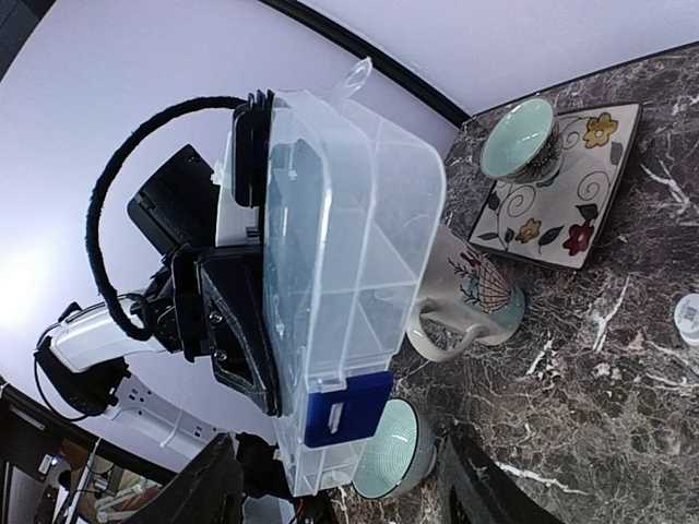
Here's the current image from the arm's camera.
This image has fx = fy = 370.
For this image, is the surface at 549,447 less than 10cm away from the camera? Answer: no
the camera and the surface at 18,335 more than 30cm apart? Answer: yes
Find the real distance, not the image one, between the surface at 426,58 and the surface at 32,245. I need it in cm. Digits only. Answer: 86.3
